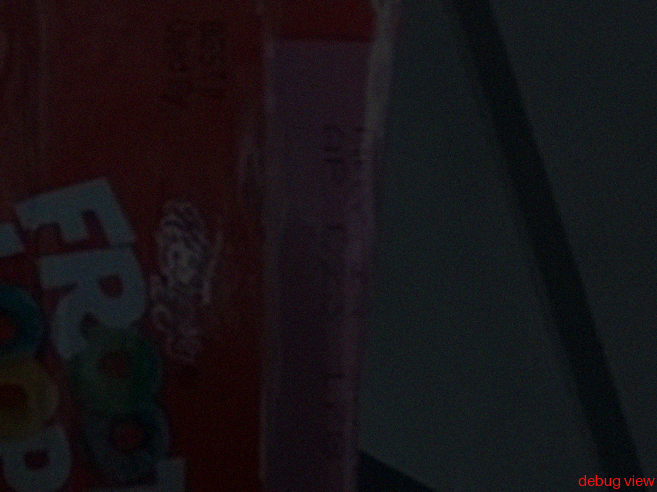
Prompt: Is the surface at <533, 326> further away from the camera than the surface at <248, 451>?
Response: Yep.

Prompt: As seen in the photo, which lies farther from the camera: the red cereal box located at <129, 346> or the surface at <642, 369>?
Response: surface at <642, 369>

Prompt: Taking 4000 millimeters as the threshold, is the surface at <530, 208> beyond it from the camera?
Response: Nope.

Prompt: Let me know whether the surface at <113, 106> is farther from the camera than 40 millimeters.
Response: Yep.

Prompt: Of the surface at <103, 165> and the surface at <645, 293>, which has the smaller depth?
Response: surface at <103, 165>

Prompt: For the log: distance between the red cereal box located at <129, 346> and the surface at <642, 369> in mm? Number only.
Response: 1732

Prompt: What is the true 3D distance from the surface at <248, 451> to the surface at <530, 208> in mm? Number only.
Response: 1684

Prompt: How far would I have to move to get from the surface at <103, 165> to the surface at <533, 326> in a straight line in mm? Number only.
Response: 1620

